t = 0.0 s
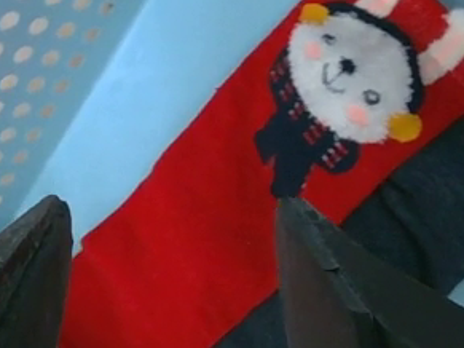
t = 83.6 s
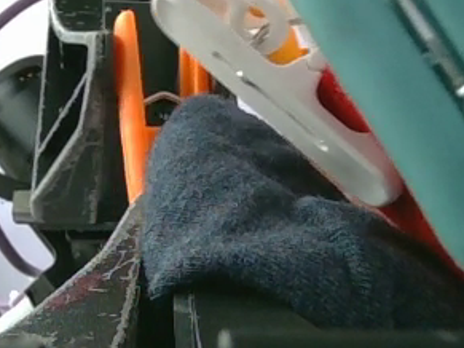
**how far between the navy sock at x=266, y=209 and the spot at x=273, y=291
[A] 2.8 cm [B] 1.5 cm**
[B] 1.5 cm

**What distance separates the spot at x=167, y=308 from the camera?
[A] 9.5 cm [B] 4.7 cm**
[A] 9.5 cm

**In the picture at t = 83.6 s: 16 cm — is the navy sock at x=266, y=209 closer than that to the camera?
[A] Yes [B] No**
[A] Yes

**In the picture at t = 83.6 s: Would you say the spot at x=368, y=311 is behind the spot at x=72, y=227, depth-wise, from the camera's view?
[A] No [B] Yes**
[A] No

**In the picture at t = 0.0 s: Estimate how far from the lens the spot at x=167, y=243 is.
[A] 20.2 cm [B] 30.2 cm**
[B] 30.2 cm

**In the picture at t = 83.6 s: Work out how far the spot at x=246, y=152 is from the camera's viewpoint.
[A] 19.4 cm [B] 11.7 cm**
[B] 11.7 cm

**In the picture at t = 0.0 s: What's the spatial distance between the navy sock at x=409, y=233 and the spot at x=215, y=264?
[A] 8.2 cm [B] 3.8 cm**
[A] 8.2 cm

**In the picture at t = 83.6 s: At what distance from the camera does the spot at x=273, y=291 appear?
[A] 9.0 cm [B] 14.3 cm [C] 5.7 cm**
[A] 9.0 cm

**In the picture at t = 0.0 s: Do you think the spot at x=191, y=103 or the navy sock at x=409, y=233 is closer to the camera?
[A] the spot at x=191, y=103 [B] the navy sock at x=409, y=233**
[B] the navy sock at x=409, y=233

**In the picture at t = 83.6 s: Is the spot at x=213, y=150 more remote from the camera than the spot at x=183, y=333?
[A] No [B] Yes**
[B] Yes

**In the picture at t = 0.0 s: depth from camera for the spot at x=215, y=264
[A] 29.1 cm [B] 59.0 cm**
[A] 29.1 cm

